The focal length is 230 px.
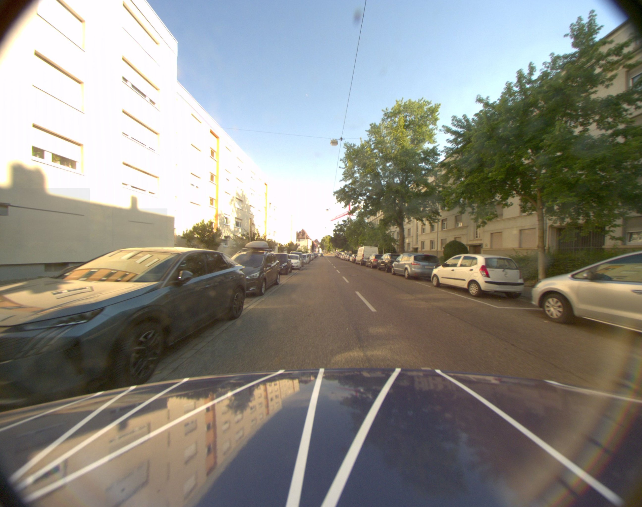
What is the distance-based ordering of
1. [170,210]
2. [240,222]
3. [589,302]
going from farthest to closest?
[240,222] → [170,210] → [589,302]

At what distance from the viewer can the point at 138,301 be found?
274 centimetres

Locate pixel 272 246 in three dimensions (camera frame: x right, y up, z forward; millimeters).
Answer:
(-8463, 1524, 38169)

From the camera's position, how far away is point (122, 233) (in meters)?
12.6

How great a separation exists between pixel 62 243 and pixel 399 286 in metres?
14.7

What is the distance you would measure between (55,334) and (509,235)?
29.1 metres

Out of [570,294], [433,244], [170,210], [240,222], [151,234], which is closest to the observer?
[570,294]

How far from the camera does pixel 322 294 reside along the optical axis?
9225 millimetres

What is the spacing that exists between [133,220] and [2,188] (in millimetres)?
5216

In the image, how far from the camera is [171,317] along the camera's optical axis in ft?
10.4

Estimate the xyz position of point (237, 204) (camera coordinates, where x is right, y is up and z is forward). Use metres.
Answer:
(-11.83, 7.27, 31.57)

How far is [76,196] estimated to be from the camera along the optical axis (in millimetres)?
9882

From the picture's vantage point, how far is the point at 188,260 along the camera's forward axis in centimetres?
400

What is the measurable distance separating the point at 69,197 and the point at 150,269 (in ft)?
31.6

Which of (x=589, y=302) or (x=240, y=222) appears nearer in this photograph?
(x=589, y=302)

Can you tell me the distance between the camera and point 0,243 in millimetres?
7703

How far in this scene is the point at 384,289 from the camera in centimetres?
1007

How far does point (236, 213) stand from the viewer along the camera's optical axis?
1214 inches

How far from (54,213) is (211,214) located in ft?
54.6

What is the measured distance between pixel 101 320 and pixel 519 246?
91.8 ft

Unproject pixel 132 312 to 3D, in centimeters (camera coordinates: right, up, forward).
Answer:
(-220, -65, 261)

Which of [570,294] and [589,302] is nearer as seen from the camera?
[589,302]

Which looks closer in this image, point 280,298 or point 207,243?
point 280,298
